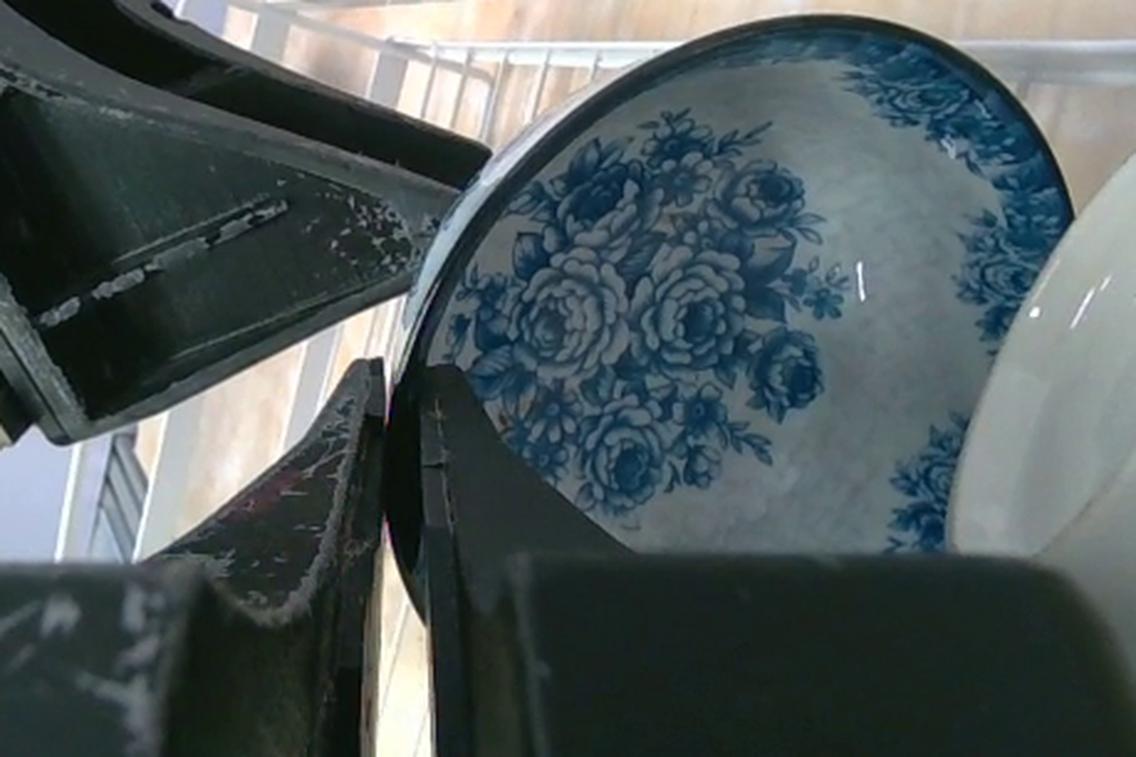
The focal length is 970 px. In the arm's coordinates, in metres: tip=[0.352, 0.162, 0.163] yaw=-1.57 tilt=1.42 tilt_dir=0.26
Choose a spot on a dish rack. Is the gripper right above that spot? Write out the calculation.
Dish rack: at (1097, 95)
Going straight down, the gripper lands at: (528, 395)
Gap right in the picture ≈ 0.049 m
Gap up in the picture ≈ 0.072 m
Picture right, in the arm's axes = (cos(yaw), sin(yaw)) = (cos(-1.57), sin(-1.57)) = (0.001, -1.000)
Picture up, in the arm's axes = (-sin(yaw), cos(yaw)) = (1.000, 0.001)
Move = gap right × picture right + gap up × picture up = 0.049 × (0.001, -1.000) + 0.072 × (1.000, 0.001) = (0.072, -0.049) m
New position = tip + move = (0.352, 0.162) + (0.072, -0.049) = (0.424, 0.113) m
Length of the move = √(0.072² + (-0.049)²) = 0.087 m
Lined up (within 0.02 m)? 0.087 ≥ 0.02, so no
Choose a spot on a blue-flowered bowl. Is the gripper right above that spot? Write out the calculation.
Blue-flowered bowl: at (723, 298)
Going straight down, the gripper lands at: (528, 395)
Gap right in the picture ≈ 0.017 m
Gap up in the picture ≈ 0.018 m
Picture right, in the arm's axes = (cos(yaw), sin(yaw)) = (cos(-1.57), sin(-1.57)) = (0.001, -1.000)
Picture up, in the arm's axes = (-sin(yaw), cos(yaw)) = (1.000, 0.001)
Move = gap right × picture right + gap up × picture up = 0.017 × (0.001, -1.000) + 0.018 × (1.000, 0.001) = (0.018, -0.017) m
New position = tip + move = (0.352, 0.162) + (0.018, -0.017) = (0.370, 0.145) m
Length of the move = √(0.018² + (-0.017)²) = 0.025 m
Lined up (within 0.02 m)? 0.025 ≥ 0.02, so no
